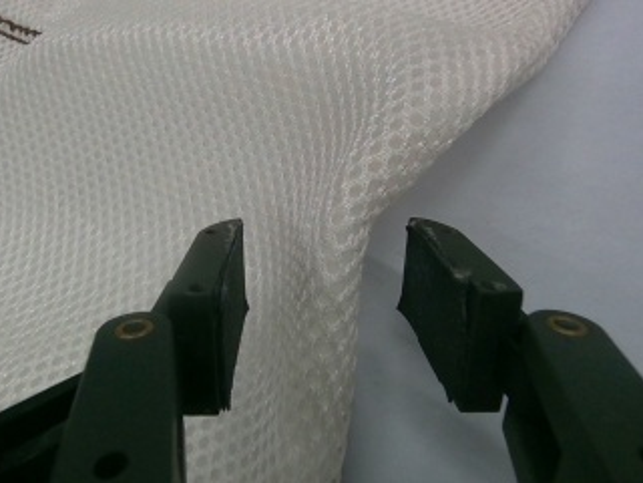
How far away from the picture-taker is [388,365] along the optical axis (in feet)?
0.378

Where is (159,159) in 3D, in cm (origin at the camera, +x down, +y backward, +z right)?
(-2.5, -13.0, -4.9)

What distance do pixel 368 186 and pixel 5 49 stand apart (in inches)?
6.64

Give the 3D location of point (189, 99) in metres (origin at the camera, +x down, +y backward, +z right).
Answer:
(-0.044, -0.133, -0.041)

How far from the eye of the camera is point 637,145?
12.9cm

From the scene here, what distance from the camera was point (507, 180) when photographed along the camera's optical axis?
0.131 m

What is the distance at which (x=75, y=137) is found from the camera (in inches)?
5.58

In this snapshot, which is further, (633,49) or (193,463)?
(633,49)

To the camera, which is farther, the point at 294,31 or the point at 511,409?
the point at 294,31

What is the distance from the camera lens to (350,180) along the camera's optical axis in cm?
10.0

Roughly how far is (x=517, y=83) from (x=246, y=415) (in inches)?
4.22

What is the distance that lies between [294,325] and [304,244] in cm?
1.9

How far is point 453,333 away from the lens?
0.077 m

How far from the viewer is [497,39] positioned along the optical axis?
11.0 cm

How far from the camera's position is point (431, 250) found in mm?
85

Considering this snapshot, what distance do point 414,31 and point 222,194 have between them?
6.6 centimetres
